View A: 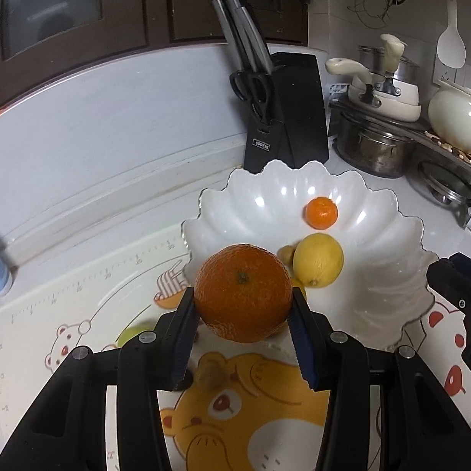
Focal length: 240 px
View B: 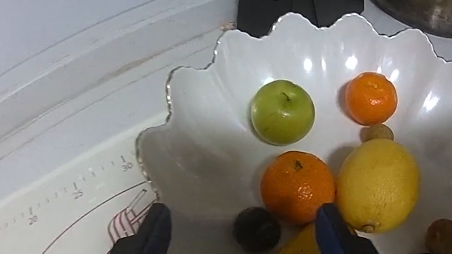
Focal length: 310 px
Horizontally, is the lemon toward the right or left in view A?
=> right
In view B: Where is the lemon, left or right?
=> right
